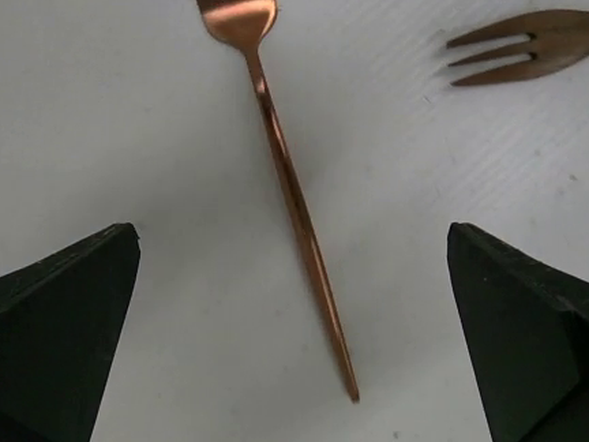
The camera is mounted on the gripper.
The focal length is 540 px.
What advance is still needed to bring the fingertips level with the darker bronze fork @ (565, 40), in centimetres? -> 7.9
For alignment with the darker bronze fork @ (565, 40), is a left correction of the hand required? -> No.
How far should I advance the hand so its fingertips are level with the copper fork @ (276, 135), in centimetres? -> 5.3
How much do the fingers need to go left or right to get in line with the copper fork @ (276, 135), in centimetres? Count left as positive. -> 0.6
